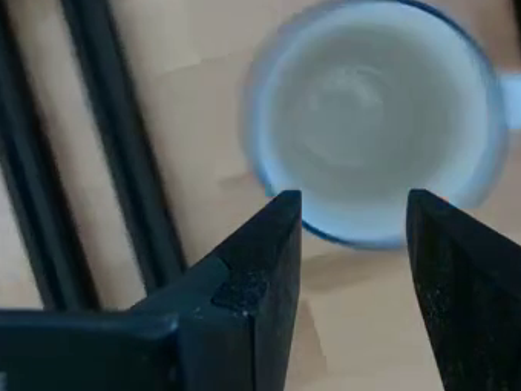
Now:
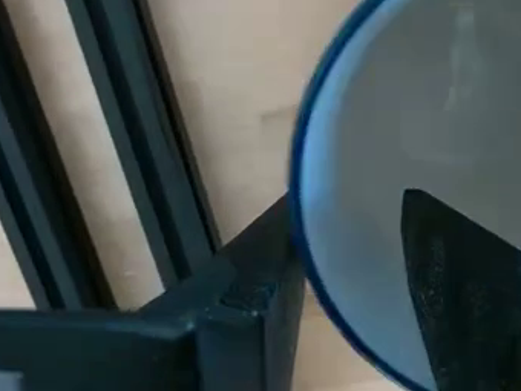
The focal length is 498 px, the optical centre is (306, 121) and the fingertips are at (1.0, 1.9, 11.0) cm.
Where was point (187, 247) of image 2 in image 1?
[169, 278]
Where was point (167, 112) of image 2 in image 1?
[155, 182]
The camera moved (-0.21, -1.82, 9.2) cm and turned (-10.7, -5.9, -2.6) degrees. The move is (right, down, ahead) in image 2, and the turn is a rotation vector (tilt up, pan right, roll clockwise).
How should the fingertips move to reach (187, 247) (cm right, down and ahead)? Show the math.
Match in image 1: (169, 278)
Lens distortion: small
With the camera's turn undone = (169, 278) rotated by (10.7, 5.9, 2.6) degrees = (223, 173)
Parallax in y = 173 - 247 = -74 px
Pixels from centre = 173 - 121 = 52 px
Depth = (focal length * move down - pixels from centre * move ahead) / parallax = (498 * (-1.82) - 52 * 9.2) / (-74) = (-906.36 - 478.4) / (-74) = -1384.76 / (-74) = 18.7 cm
Right of the camera = (x - centre x) * depth / focal length = (187 - 306) * 18.7 / 498 = -4.5 cm
Down from the camera = (y - centre y) * depth / focal length = (247 - 121) * 18.7 / 498 = 4.7 cm
Offset = (right, down, depth) - fingertips = (-4.5, 4.7, 18.7) - (1.0, 1.9, 11.0) = (-5.5, 2.8, 7.7) cm
Between the fingers? no
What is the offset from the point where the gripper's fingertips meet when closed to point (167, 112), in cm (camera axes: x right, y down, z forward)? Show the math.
Match in image 1: (155, 182)
Lens distortion: small
With the camera's turn undone = (155, 182) rotated by (10.7, 5.9, 2.6) degrees = (210, 83)
Parallax in x = 210 - 167 = 43 px
Pixels from centre = 210 - 306 = -96 px
Depth = (focal length * move right - pixels from centre * move ahead) / parallax = (498 * (-0.21) - (-96) * 9.2) / 43 = (-104.58 - (-883.2)) / 43 = 778.62 / 43 = 18.1 cm
Right of the camera = (x - centre x) * depth / focal length = (167 - 306) * 18.1 / 498 = -5.1 cm
Down from the camera = (y - centre y) * depth / focal length = (112 - 121) * 18.1 / 498 = -0.3 cm
Offset = (right, down, depth) - fingertips = (-5.1, -0.3, 18.1) - (1.0, 1.9, 11.0) = (-6.1, -2.2, 7.1) cm
Between the fingers? no
